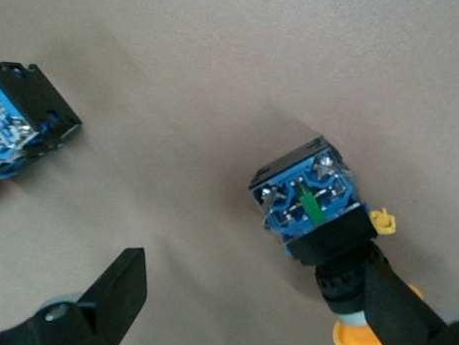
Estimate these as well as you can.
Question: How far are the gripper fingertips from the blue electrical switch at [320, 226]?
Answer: About 4.3cm from the blue electrical switch at [320, 226].

